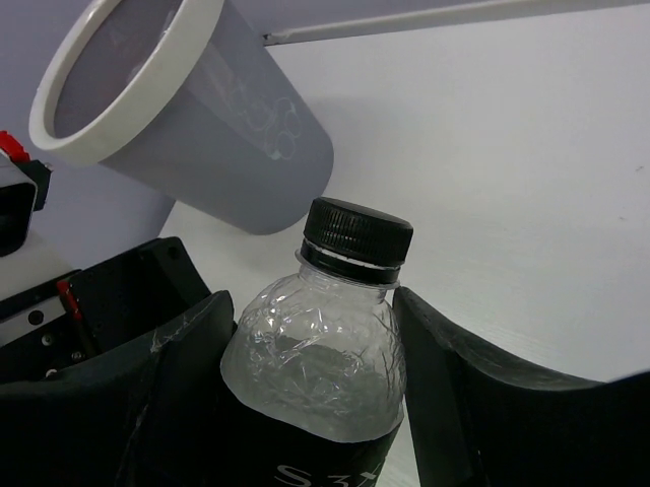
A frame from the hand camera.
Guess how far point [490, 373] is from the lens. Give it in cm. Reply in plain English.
Along the camera's viewing axis, point [490, 373] is 7.1 cm out.

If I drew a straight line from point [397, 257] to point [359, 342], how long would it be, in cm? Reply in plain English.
Taking depth into account, point [397, 257] and point [359, 342] are 3.0 cm apart.

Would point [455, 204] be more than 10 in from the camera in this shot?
yes

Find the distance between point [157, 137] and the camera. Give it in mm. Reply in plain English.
In camera coordinates, point [157, 137] has a depth of 356 mm.

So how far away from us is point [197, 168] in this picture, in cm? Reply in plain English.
Along the camera's viewing axis, point [197, 168] is 40.5 cm out.

